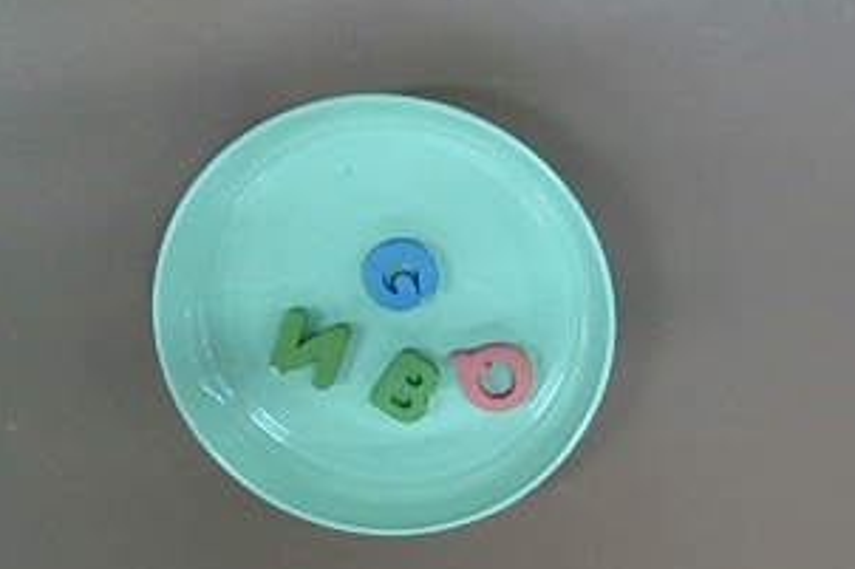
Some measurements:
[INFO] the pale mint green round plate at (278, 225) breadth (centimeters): 19.7
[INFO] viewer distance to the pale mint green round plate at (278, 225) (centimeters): 48.1
